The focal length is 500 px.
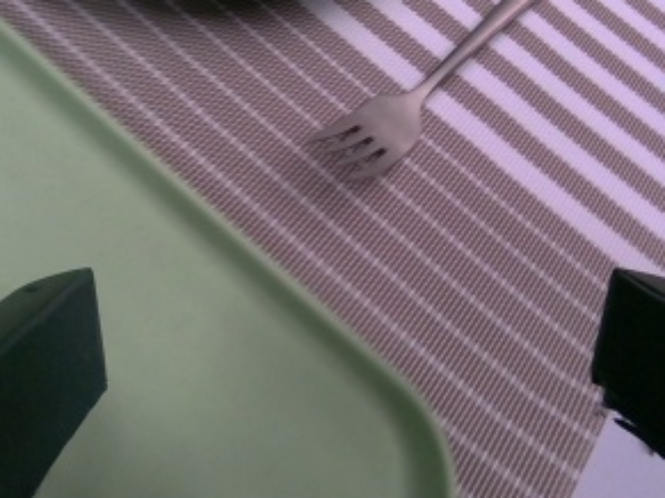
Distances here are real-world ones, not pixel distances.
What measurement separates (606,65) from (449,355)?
14.9 cm

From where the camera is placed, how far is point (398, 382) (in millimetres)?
132

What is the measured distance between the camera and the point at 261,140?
16.0 centimetres

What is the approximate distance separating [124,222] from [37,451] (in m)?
0.08

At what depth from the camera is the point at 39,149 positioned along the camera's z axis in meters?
0.14

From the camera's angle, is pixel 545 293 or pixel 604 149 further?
pixel 604 149

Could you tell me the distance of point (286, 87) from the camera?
0.17m

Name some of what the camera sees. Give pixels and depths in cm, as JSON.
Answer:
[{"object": "silver metal fork", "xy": [410, 103], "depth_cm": 17.9}]

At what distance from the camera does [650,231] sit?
0.19 metres

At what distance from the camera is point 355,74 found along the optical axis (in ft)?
0.59

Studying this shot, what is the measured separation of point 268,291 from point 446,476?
0.220 feet

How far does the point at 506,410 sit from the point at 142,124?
141mm

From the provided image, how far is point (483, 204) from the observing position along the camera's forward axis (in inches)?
6.90

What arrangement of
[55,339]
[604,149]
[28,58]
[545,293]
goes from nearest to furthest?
[55,339], [28,58], [545,293], [604,149]

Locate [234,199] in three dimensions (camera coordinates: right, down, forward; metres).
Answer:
(-0.030, -0.015, 0.151)

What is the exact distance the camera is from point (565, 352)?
0.540ft

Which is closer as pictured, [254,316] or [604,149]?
[254,316]

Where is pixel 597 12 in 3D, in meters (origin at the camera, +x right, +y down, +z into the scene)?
(0.116, -0.104, 0.225)
